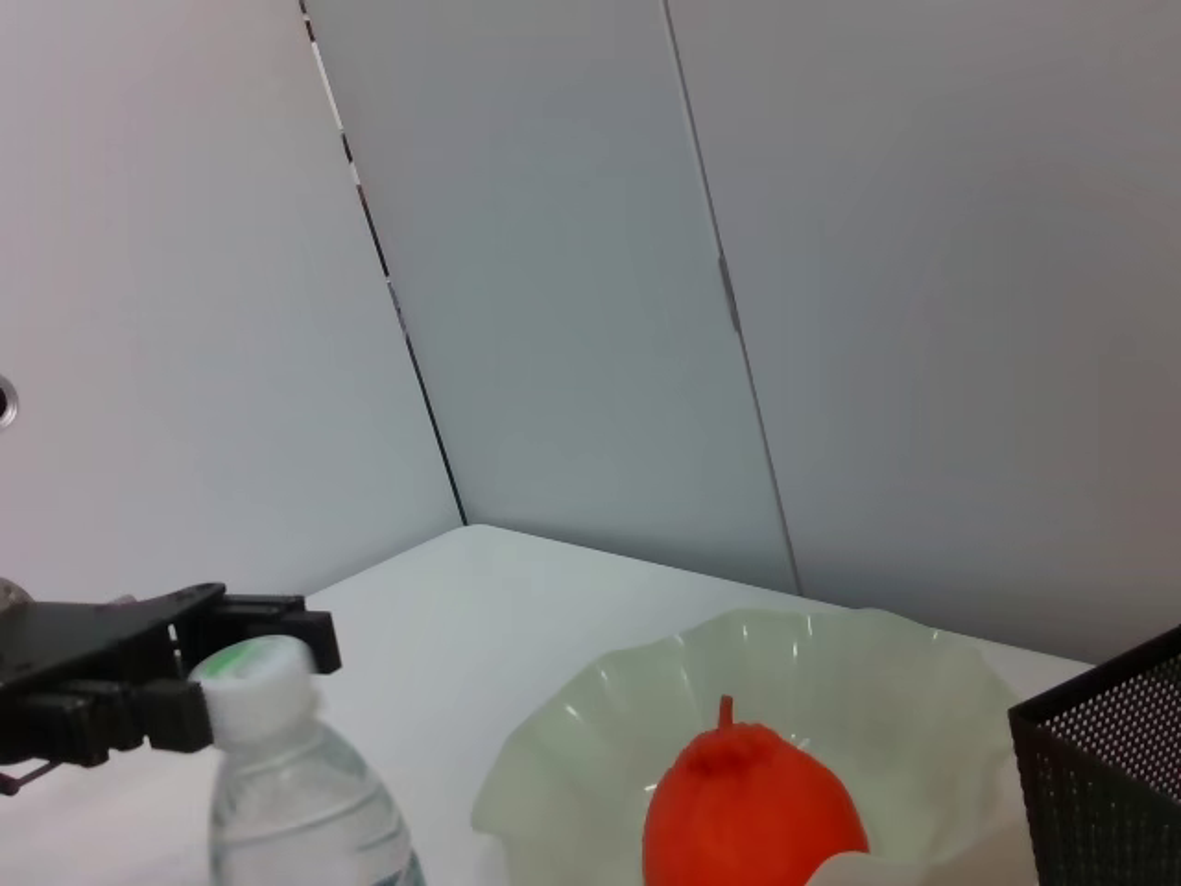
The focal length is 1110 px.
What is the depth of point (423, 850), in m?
0.539
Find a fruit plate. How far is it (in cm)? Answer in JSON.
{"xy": [892, 700], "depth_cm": 49.9}
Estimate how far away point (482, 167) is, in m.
0.815
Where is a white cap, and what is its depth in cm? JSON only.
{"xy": [255, 683], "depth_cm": 32.0}
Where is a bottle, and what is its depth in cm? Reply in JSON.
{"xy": [305, 816], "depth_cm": 32.7}
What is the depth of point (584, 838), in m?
0.480
